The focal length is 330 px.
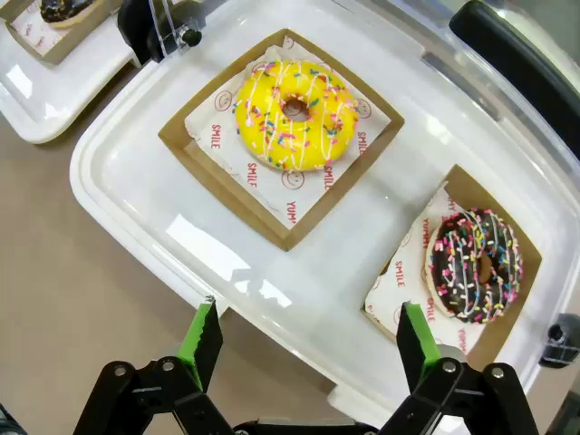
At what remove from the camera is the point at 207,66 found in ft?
0.846

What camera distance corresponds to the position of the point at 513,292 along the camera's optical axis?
0.224 m

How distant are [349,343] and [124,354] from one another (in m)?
0.180

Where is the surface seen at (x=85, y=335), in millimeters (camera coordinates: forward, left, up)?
(227, 171, -92)

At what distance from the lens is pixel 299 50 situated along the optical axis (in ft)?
0.827

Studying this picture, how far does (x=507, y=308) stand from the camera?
22.9 cm

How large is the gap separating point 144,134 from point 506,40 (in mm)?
252

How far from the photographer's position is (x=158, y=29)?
7.91 inches

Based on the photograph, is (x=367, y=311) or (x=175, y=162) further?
(x=175, y=162)

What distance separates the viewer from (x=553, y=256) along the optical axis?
0.874 feet

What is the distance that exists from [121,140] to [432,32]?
0.306m

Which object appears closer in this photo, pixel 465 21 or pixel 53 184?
pixel 465 21

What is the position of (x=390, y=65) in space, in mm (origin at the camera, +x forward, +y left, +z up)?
(282, -95, 153)

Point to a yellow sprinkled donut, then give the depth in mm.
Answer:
(294, 114), 247 mm

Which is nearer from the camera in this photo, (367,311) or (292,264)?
(367,311)

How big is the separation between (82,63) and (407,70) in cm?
31.6

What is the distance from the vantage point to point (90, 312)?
9.08 inches

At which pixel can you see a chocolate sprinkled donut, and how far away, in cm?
(478, 265), 22.8 cm

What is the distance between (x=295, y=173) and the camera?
254mm
